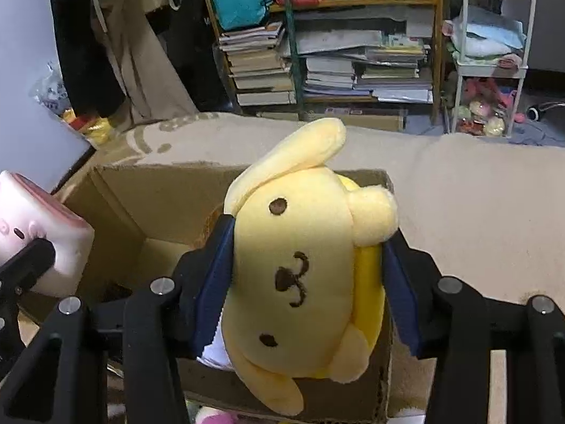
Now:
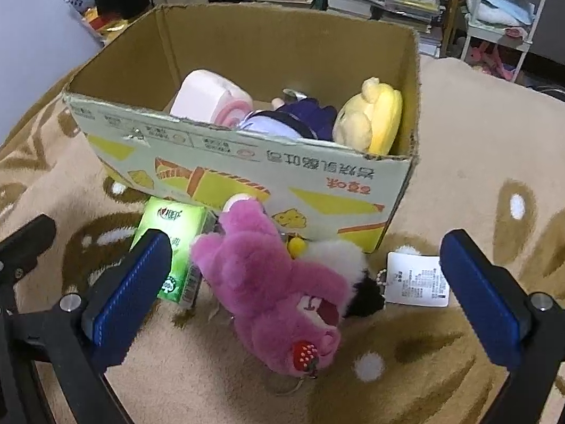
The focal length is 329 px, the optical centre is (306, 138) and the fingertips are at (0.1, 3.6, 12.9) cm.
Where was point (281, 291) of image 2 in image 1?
out of view
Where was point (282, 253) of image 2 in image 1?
out of view
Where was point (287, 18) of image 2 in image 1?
[226, 179]
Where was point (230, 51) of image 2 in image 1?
[181, 207]
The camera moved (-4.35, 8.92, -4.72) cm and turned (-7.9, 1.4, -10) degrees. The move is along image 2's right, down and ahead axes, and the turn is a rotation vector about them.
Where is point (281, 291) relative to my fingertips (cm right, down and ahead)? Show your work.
Same point in image 1: out of view, so can't triangulate
Depth by eye ≈ 16.6 cm
Right of the camera ≈ -1.4 cm
Down from the camera ≈ 8.4 cm
Offset = (right, down, depth) - fingertips = (-1.4, 8.4, 16.6) - (0.1, 3.6, 12.9) = (-1.5, 4.8, 3.7) cm
Between the fingers? no
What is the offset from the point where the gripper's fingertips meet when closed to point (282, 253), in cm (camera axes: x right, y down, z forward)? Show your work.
Same point in image 1: out of view, so can't triangulate
Depth by eye ≈ 17.6 cm
Right of the camera ≈ -1.3 cm
Down from the camera ≈ 6.5 cm
Offset = (right, down, depth) - fingertips = (-1.3, 6.5, 17.6) - (0.1, 3.6, 12.9) = (-1.4, 2.9, 4.7) cm
Between the fingers? no
